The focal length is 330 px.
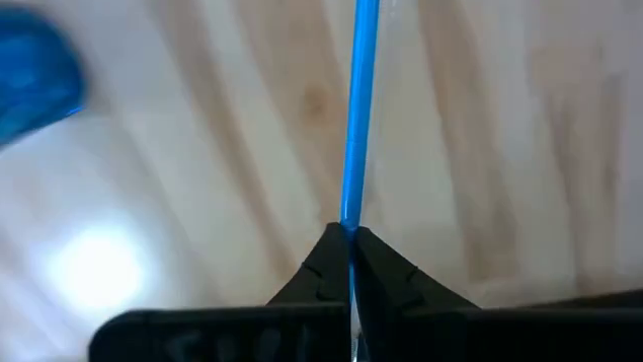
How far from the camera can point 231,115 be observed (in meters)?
0.212

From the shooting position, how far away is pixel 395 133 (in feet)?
0.694

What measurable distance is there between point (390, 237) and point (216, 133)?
0.143 m

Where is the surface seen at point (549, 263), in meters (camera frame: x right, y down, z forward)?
(0.173, 0.062, 0.245)

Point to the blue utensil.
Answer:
(358,119)

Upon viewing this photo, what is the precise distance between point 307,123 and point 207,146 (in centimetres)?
7.0

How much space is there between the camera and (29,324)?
29.4 centimetres

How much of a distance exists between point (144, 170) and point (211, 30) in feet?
0.351

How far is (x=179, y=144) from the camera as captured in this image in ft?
0.724

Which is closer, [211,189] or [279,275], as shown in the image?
[211,189]

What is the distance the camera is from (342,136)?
0.214 m

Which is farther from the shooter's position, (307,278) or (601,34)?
(601,34)

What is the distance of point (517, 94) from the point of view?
0.199 m

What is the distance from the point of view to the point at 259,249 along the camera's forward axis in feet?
0.824

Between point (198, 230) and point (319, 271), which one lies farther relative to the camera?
point (198, 230)

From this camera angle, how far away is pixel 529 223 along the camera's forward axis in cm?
23.3

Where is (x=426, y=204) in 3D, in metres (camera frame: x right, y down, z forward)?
(0.074, 0.016, 0.230)

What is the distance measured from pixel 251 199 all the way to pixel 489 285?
19.6 cm
